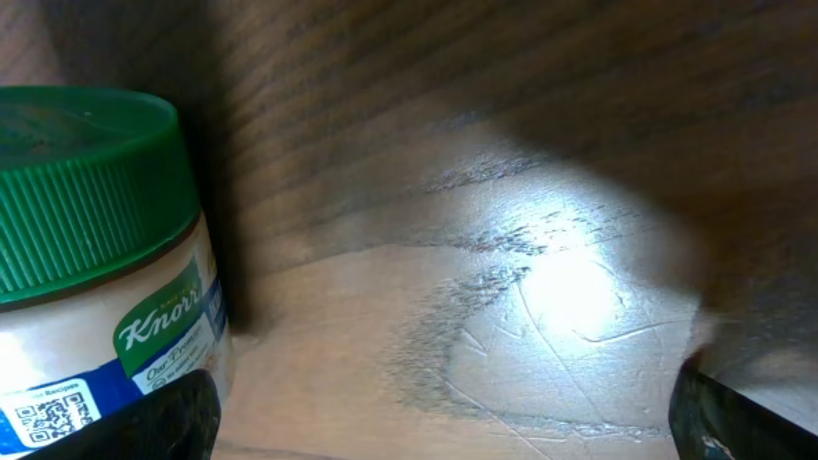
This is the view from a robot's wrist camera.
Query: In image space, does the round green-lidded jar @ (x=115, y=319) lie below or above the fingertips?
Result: Above.
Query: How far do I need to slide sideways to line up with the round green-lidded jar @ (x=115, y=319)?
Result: Left 61 mm.
